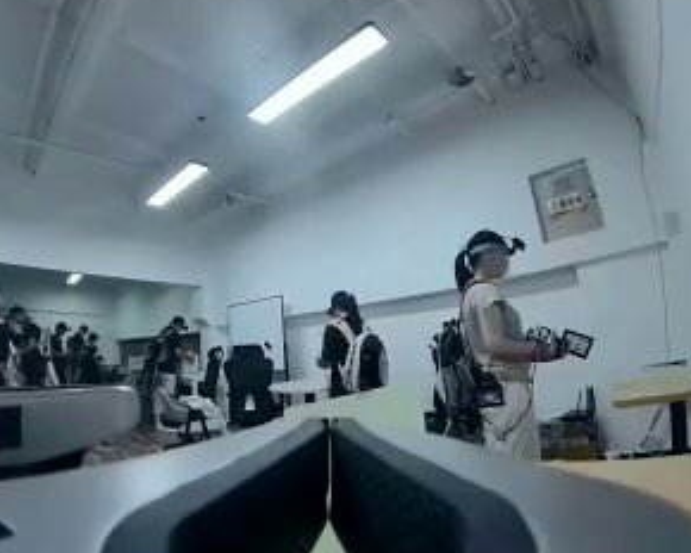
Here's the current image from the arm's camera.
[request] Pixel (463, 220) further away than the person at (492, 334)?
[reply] yes
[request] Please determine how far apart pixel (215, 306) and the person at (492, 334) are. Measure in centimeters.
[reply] approximately 479.2 centimeters
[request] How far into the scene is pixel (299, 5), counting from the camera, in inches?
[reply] approximately 88.1 inches
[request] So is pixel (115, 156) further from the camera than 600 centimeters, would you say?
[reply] no
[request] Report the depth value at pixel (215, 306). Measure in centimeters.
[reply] approximately 546.3 centimeters
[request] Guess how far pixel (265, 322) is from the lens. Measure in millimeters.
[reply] approximately 4558 millimeters
